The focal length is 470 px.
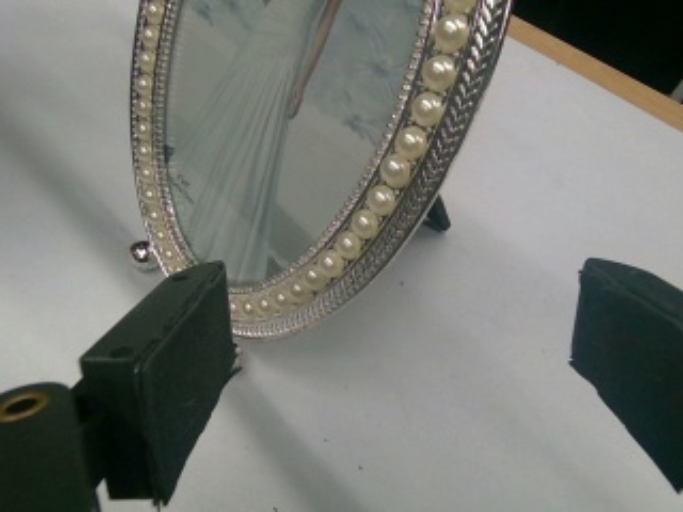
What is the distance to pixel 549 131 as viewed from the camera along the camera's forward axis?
0.986ft

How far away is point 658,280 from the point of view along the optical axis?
82mm

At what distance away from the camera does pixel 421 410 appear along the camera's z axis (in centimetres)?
16.8

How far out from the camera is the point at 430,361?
18.1cm

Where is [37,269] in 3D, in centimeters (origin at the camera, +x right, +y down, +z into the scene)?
(-11.7, 0.5, 18.3)

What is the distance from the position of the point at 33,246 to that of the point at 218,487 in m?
0.122

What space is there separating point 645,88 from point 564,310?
0.305 meters

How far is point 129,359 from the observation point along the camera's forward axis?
0.061 m

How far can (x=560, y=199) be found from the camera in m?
0.257

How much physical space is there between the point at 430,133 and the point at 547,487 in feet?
0.429

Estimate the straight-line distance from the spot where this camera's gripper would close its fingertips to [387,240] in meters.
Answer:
0.011

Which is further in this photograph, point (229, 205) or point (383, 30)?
point (229, 205)

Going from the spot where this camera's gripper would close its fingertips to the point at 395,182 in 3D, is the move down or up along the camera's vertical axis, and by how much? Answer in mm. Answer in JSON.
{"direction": "up", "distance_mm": 24}

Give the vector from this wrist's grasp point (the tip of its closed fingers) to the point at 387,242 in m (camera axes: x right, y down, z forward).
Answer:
(-0.002, -0.010, 0.002)

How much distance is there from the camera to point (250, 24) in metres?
0.136

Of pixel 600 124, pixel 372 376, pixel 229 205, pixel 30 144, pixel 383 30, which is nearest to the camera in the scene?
pixel 383 30

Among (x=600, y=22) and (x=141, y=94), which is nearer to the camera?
(x=141, y=94)

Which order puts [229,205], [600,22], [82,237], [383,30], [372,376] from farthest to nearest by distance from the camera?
[600,22], [82,237], [372,376], [229,205], [383,30]

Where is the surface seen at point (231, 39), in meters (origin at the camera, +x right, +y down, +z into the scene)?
(-0.033, -0.066, 0.142)

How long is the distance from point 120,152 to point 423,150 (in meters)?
0.181

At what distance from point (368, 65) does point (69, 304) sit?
0.140 m

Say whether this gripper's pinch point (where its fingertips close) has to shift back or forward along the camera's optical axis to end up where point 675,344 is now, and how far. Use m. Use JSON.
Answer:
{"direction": "back", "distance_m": 0.044}

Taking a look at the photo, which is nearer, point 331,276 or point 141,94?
point 331,276

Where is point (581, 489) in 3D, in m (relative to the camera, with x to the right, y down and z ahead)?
(0.084, 0.082, 0.158)

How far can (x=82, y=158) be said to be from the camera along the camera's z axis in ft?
0.735

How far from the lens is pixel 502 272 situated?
0.709ft

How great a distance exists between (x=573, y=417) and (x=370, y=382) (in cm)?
8.0
